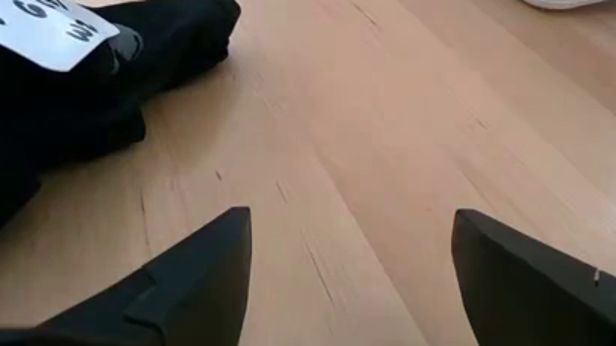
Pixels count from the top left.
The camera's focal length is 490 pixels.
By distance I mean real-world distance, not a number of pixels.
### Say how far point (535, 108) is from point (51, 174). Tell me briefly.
Best guess: 194 millimetres.

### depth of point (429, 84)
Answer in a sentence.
It's 218 millimetres away.

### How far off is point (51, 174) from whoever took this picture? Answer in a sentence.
I'd say 159 millimetres.

